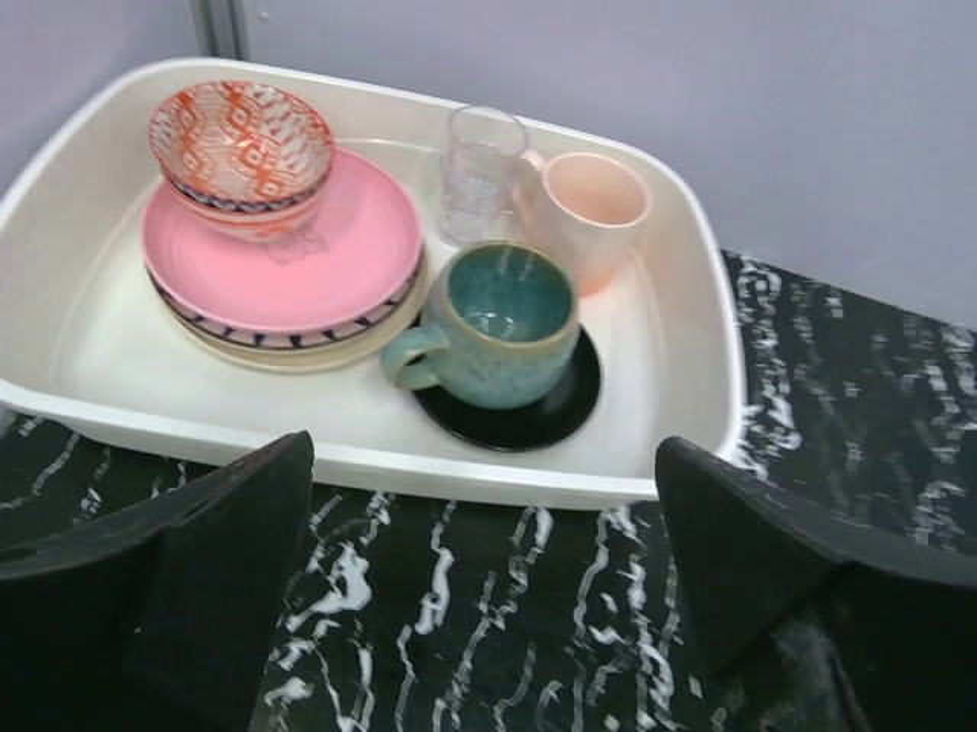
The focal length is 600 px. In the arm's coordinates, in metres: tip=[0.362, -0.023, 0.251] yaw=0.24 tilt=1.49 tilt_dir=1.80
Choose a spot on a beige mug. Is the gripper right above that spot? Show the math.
Beige mug: at (596, 206)
Where the gripper would land: (409, 643)
Gap right in the image ≈ 0.123 m
Gap up in the image ≈ 0.333 m
Image right, in the arm's axes = (cos(yaw), sin(yaw)) = (cos(0.24), sin(0.24)) = (0.971, 0.238)
Image up, in the arm's axes = (-sin(yaw), cos(yaw)) = (-0.238, 0.971)
Move = gap right · image right + gap up · image up = 0.123 · (0.971, 0.238) + 0.333 · (-0.238, 0.971) = (0.040, 0.353) m
Goal = tip + move = (0.362, -0.023) + (0.040, 0.353) = (0.402, 0.330) m
Distance to move = √(0.040² + 0.353²) = 0.355 m
Lined up (within 0.02 m)? 0.355 ≥ 0.02, so no
